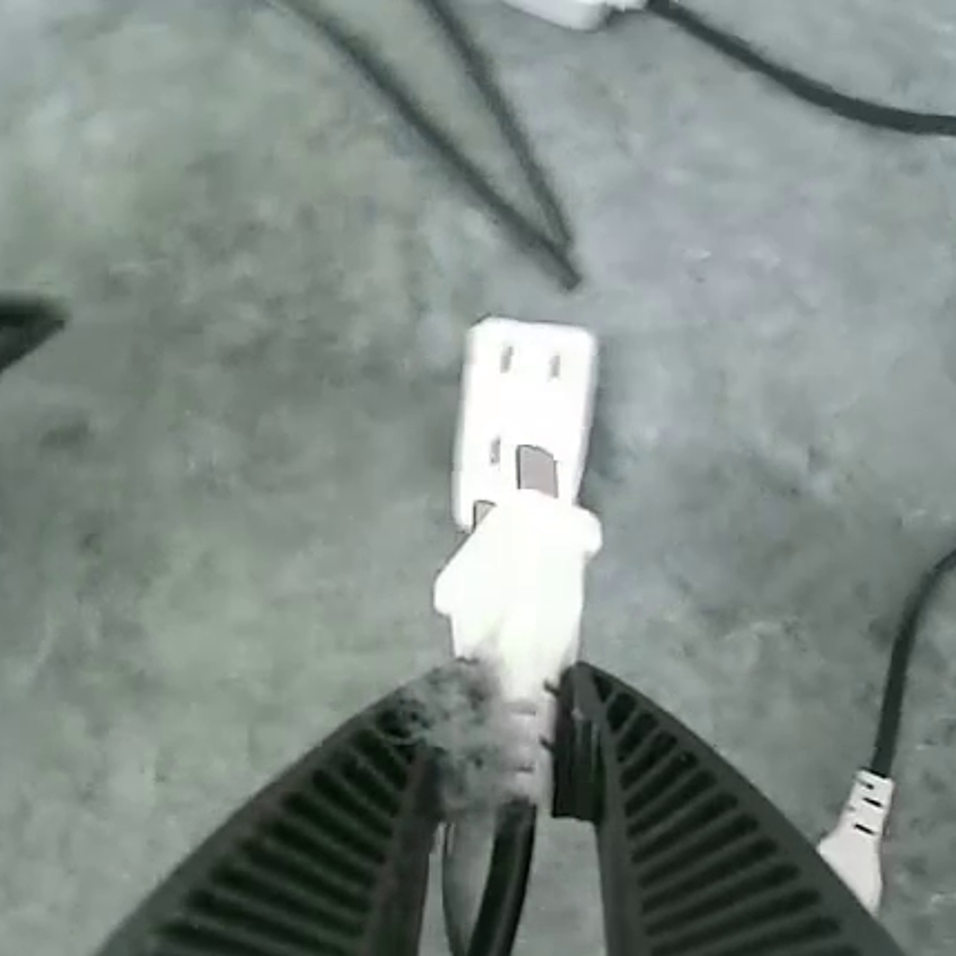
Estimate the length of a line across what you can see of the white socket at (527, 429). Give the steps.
Actual size ~ 3.1 cm
Edges: (458, 421), (588, 436)
Apparent size = sqrt((588 - 458)**2 + (436 - 421)**2) = 131 px
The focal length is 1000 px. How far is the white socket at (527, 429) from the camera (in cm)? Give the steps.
Depth = focal length * actual size / apparent size = 1000 * 3.1 / 131 = 23.7 cm
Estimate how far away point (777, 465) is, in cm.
26.7
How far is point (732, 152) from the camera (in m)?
0.270
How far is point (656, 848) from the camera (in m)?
0.099
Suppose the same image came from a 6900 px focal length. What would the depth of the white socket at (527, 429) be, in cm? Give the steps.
Depth = focal length * actual size / apparent size = 6900 * 3.1 / 131 = 163.3 cm
